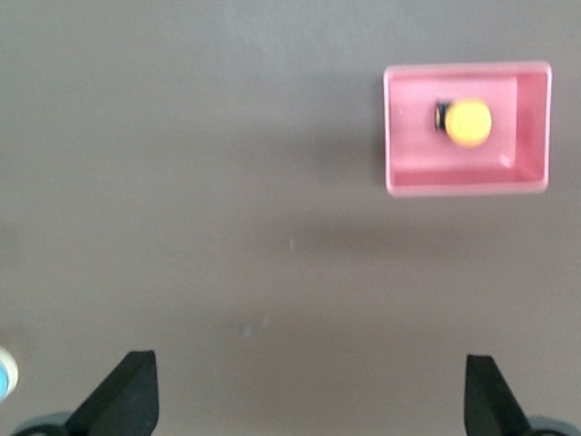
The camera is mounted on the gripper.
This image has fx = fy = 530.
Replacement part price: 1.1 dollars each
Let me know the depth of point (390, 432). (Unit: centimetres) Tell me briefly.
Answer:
Approximately 60.1 cm.
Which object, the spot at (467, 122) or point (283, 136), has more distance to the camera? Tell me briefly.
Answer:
Point (283, 136) is farther.
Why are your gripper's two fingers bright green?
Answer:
They aren't green; the two gripper fingers are black.
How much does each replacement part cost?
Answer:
1.1 dollars
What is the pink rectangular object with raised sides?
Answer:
A pink plastic tray
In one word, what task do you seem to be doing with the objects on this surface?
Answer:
Sorting
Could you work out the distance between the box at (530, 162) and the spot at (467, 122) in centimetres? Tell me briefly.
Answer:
Approximately 9.5 cm.
